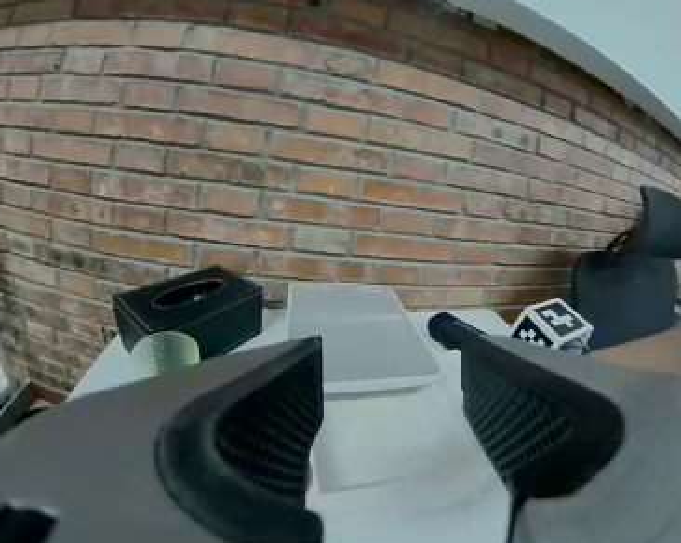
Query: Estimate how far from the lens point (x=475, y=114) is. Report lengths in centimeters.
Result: 48.0cm from the camera.
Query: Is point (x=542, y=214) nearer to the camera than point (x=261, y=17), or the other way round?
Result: Point (x=261, y=17), I think.
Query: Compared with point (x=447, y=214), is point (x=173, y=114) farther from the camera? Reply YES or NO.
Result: NO
